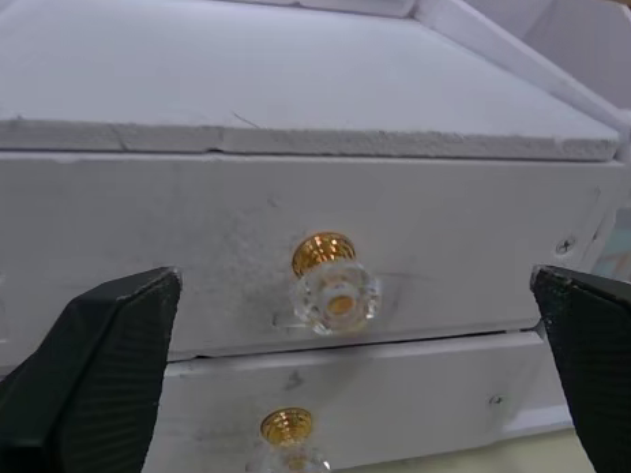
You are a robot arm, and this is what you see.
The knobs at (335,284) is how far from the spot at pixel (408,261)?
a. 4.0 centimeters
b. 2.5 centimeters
b
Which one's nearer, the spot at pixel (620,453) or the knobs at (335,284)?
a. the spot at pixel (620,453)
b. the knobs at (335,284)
a
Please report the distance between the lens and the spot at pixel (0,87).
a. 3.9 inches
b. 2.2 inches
a
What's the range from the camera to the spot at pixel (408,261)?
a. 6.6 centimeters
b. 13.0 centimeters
b
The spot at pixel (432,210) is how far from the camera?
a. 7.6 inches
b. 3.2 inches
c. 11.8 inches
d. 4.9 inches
d
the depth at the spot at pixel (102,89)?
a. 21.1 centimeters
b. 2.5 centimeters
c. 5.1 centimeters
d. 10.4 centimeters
d
